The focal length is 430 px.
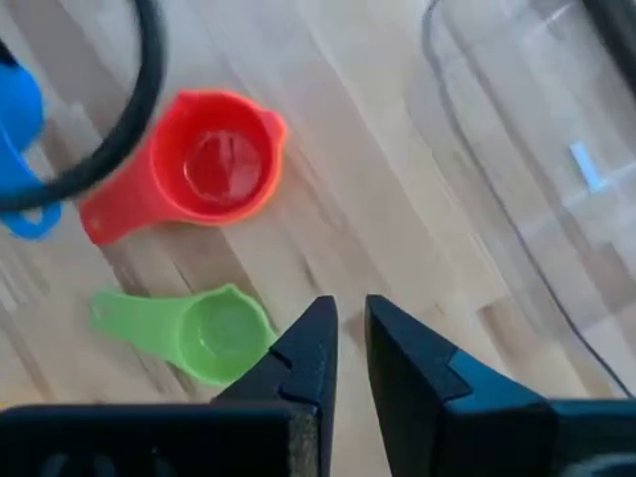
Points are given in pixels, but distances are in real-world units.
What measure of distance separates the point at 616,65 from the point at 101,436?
403 mm

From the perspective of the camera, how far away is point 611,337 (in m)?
0.327

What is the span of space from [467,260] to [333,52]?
7.38 inches

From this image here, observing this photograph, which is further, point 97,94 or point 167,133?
point 97,94

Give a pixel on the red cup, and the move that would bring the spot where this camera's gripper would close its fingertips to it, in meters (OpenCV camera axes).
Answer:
(212, 166), offset (-0.086, -0.072, 0.202)

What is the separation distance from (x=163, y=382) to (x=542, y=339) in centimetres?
29.3

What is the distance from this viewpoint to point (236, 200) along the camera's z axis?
30.9cm

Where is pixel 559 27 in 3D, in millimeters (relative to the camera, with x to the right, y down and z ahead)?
(182, -159, 323)

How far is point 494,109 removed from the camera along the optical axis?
12.76 inches

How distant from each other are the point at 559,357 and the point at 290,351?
1.068 feet

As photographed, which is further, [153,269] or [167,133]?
[153,269]

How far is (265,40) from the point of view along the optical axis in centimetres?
32.4

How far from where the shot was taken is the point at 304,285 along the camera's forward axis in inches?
12.89

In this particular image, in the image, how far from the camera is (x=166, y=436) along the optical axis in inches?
1.35

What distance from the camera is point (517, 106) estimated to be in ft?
1.063

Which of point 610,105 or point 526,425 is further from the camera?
point 610,105

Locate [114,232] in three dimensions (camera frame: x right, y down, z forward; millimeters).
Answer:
(-135, -4, 282)

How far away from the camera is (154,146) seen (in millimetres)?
267
